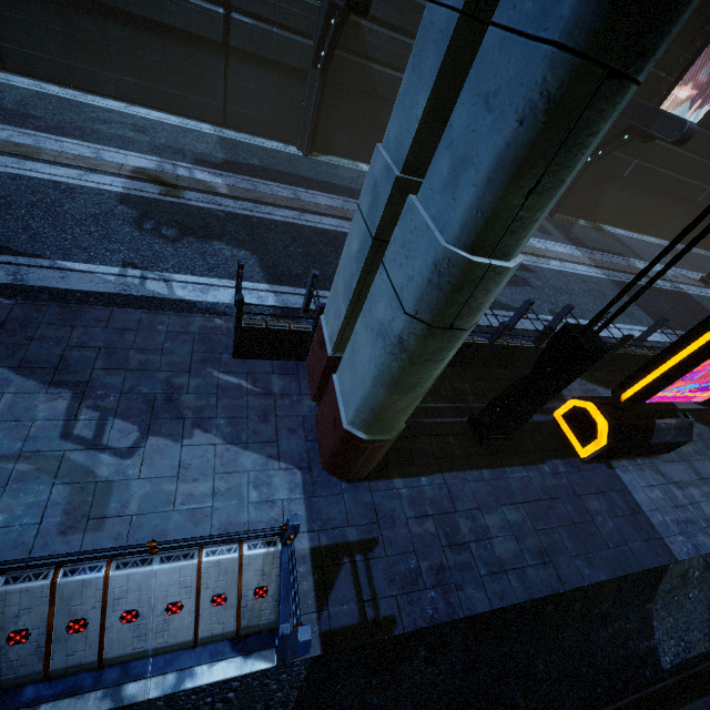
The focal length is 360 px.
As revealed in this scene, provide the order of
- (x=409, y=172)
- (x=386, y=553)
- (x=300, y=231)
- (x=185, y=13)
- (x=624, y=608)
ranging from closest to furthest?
(x=409, y=172) < (x=386, y=553) < (x=624, y=608) < (x=300, y=231) < (x=185, y=13)

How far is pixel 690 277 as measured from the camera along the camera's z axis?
17.4m

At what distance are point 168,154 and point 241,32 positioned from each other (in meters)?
4.51

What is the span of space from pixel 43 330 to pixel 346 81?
12.1 m

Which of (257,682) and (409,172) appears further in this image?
(257,682)

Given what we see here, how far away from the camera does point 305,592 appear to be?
3.98 m

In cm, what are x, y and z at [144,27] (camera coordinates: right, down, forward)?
(-611, -952, 1031)

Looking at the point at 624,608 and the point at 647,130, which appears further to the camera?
the point at 647,130

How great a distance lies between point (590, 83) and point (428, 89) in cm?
140

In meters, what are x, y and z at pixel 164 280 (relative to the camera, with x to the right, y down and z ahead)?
(-3.54, -1.39, 6.61)

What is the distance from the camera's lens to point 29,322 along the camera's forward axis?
521cm

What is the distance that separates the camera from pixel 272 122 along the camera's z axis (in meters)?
12.7

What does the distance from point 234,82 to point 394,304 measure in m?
12.8

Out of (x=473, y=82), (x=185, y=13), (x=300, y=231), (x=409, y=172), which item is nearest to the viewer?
(x=473, y=82)

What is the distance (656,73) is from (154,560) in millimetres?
21615

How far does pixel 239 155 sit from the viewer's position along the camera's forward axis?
11.3 meters

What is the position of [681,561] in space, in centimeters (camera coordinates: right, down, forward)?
(548, 347, 595)

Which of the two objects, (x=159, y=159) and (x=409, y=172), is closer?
(x=409, y=172)

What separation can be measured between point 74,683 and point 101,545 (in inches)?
44.4

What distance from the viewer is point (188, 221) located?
809 cm

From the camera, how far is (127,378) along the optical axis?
16.6 ft

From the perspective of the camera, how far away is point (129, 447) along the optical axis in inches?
175

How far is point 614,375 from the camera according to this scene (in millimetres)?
9078
